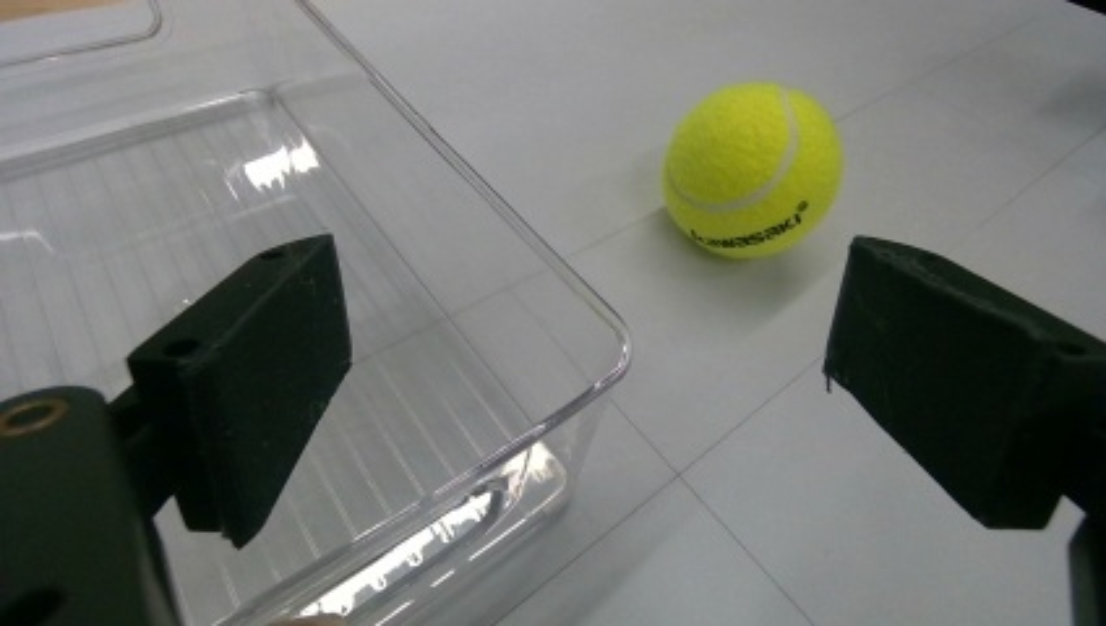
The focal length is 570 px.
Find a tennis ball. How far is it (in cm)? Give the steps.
Pixel: (755, 163)
Edge pixels: (666, 170), (841, 170)
Apparent size = 841 - 666 = 175 px
Physical size ~ 6.2 cm
Distance = focal length * physical size / apparent size = 570 * 6.2 / 175 = 20.2 cm
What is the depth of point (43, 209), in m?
0.218
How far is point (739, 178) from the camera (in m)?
0.197
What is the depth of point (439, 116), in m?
0.280
